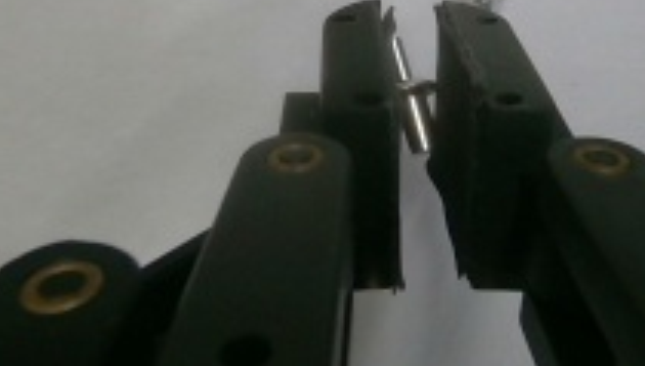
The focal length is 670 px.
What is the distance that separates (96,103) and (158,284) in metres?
0.06

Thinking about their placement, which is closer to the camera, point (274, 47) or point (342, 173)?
point (342, 173)

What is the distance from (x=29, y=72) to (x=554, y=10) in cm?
9.8

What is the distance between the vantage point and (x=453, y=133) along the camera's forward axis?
98 millimetres

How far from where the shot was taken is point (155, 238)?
0.12 metres

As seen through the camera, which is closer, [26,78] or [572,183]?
[572,183]

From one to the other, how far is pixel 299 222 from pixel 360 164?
21 millimetres

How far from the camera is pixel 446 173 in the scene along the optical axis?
0.10m

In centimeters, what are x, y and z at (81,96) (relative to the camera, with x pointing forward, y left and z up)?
(11.7, 4.1, 1.5)

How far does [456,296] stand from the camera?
0.392 feet

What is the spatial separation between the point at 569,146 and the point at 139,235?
7.2 centimetres

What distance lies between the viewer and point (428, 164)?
11.0cm

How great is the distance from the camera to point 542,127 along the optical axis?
0.274 feet

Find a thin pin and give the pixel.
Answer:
(413,103)

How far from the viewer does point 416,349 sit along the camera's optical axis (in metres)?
0.12

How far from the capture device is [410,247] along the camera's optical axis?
0.12 meters

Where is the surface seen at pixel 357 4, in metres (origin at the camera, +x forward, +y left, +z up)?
(0.122, -0.007, 0.033)
